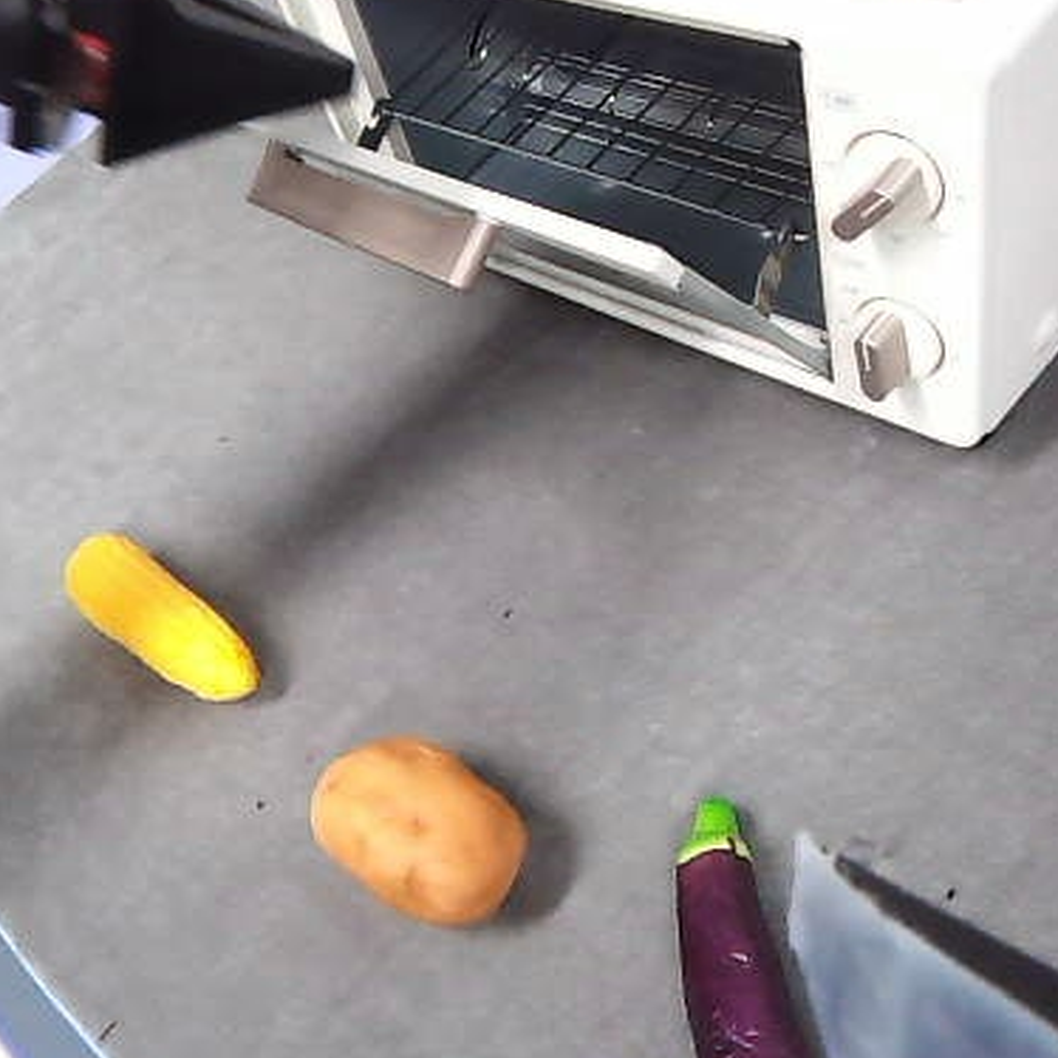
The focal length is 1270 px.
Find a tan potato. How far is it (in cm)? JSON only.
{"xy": [417, 827], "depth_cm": 46.9}
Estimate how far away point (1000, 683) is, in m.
0.481
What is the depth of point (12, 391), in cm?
78.6
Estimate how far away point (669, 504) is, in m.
0.576
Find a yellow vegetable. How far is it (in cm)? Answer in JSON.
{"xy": [120, 586], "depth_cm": 61.4}
